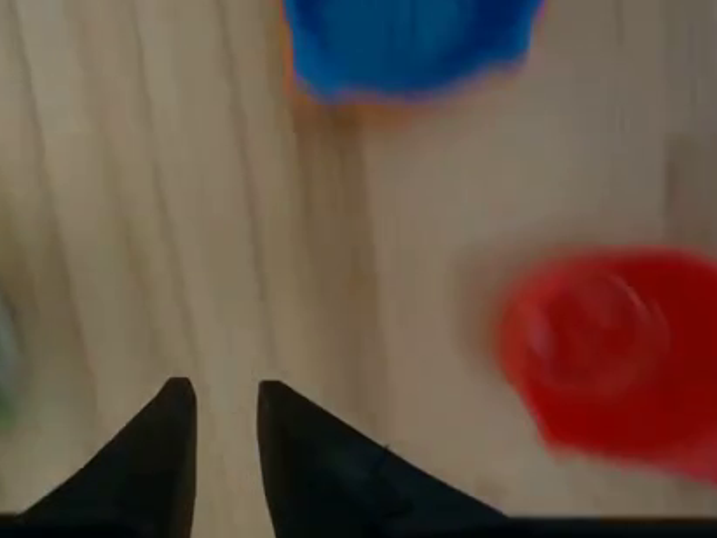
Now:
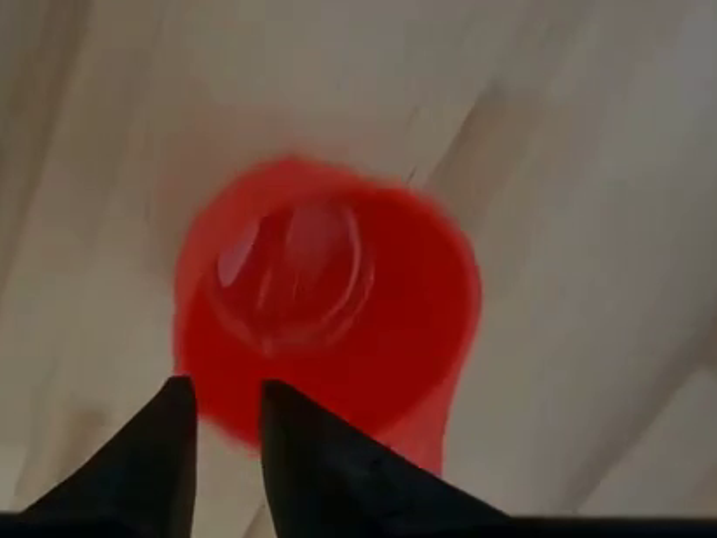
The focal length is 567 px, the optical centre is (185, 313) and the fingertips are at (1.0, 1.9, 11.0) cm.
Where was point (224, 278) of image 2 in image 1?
[541, 356]
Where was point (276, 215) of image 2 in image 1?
[557, 301]
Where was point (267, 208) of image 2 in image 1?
[547, 298]
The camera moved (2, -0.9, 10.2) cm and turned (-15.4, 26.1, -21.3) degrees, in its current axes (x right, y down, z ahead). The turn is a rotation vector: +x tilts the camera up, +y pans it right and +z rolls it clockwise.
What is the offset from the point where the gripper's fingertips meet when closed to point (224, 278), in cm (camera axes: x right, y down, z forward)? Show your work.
In image 1: (541, 356)
Lens distortion: too large to triangulate
Estimated depth ≈ 16.9 cm
Right of the camera = (x - centre x) * depth / focal length = (224 - 185) * 16.9 / 567 = 1.2 cm
Down from the camera = (y - centre y) * depth / focal length = (278 - 313) * 16.9 / 567 = -1.0 cm
From the fingertips = (right, down, depth) - fingertips = (1.2, -1.0, 16.9) - (1.0, 1.9, 11.0) = (0.2, -2.9, 5.9) cm
Would the fingertips close on that exact spot? no
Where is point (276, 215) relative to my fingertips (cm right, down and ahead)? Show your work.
In image 1: (557, 301)
Lens distortion: too large to triangulate
Estimated depth ≈ 16.2 cm
Right of the camera = (x - centre x) * depth / focal length = (276 - 185) * 16.2 / 567 = 2.6 cm
Down from the camera = (y - centre y) * depth / focal length = (215 - 313) * 16.2 / 567 = -2.8 cm
From the fingertips = (right, down, depth) - fingertips = (2.6, -2.8, 16.2) - (1.0, 1.9, 11.0) = (1.6, -4.7, 5.2) cm
Would the fingertips close on that exact spot? no
